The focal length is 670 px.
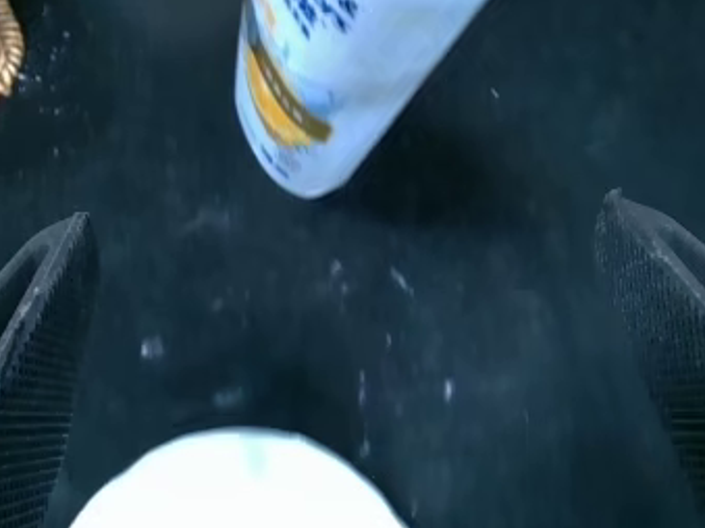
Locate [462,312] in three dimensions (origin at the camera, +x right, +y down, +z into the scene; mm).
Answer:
(38, 17, 243)

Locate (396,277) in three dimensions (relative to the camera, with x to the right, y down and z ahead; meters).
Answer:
(0.015, 0.005, 0.240)

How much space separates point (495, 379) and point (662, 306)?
0.461 ft

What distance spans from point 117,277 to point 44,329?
0.127 m

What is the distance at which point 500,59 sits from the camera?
0.871ft

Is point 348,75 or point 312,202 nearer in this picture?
point 348,75

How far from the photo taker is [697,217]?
0.899 ft

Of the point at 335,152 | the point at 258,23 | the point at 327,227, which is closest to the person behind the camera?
the point at 258,23

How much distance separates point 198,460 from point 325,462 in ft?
0.116

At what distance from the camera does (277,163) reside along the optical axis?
8.64 inches

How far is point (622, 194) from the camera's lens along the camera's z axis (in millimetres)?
268

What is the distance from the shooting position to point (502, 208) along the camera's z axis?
0.834ft

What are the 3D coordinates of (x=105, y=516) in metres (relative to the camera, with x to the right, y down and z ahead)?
(-0.064, 0.066, 0.170)

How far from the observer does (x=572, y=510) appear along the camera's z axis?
0.239 m

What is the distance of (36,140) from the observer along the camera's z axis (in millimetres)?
217

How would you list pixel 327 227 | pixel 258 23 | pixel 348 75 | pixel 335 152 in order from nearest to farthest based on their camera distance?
pixel 348 75 < pixel 258 23 < pixel 335 152 < pixel 327 227

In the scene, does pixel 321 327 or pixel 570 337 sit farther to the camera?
pixel 570 337

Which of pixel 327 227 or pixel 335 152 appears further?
pixel 327 227

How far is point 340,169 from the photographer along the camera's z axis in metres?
0.213

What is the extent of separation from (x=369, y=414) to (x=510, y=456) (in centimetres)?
5.2

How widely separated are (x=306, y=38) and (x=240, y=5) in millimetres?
111

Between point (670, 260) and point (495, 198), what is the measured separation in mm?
153

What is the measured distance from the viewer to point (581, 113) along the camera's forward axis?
0.884 feet
